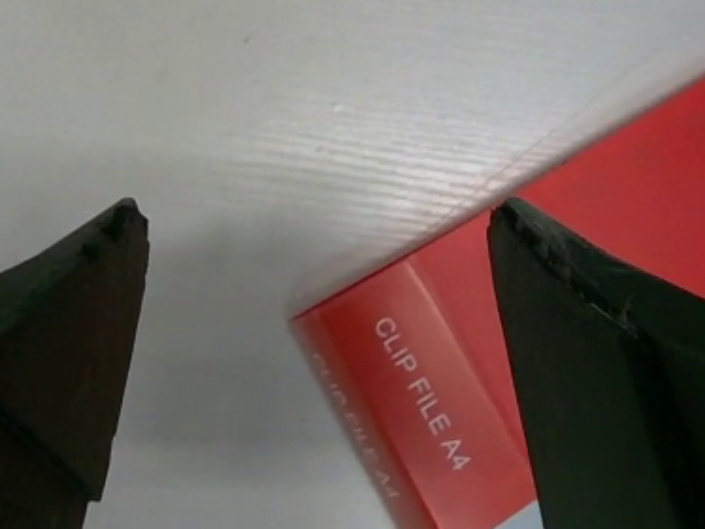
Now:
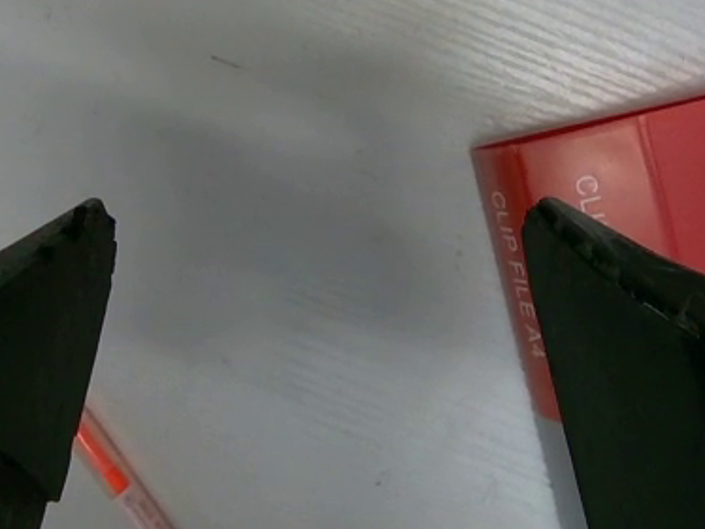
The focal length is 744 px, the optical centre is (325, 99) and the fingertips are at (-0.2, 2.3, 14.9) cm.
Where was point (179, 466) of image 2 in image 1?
out of view
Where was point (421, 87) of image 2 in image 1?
[234, 276]
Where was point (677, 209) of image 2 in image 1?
[469, 328]
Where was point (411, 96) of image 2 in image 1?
[225, 289]
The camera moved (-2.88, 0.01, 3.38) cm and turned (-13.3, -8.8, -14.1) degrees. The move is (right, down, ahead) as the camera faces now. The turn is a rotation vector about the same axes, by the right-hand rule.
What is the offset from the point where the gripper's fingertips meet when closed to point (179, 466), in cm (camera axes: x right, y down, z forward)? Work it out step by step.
In image 1: out of view, so can't triangulate
Estimated depth ≈ 24.6 cm
Right of the camera ≈ -4.9 cm
Down from the camera ≈ 12.3 cm
Offset = (right, down, depth) - fingertips = (-4.9, 12.3, 24.6) - (-0.2, 2.3, 14.9) = (-4.7, 10.0, 9.7) cm
Between the fingers? no
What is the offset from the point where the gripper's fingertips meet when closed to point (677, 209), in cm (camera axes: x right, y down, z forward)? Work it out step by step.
In image 1: (469, 328)
Lens distortion: small
With the camera's turn undone = (469, 328) rotated by (13.3, 8.8, 14.1) degrees = (542, 196)
Shift in x = 542 - 677 = -135 px
Pixels from centre = 542 - 325 = 217 px
Depth = (focal length * move right - pixels from centre * move ahead) / shift = (744 * (-2.88) - 217 * 3.38) / (-135) = (-2142.72 - 733.46) / (-135) = -2876.18 / (-135) = 21.3 cm
Right of the camera = (x - centre x) * depth / focal length = (677 - 325) * 21.3 / 744 = 10.1 cm
Down from the camera = (y - centre y) * depth / focal length = (209 - 99) * 21.3 / 744 = 3.1 cm
Offset = (right, down, depth) - fingertips = (10.1, 3.1, 21.3) - (-0.2, 2.3, 14.9) = (10.3, 0.8, 6.4) cm
Between the fingers? no
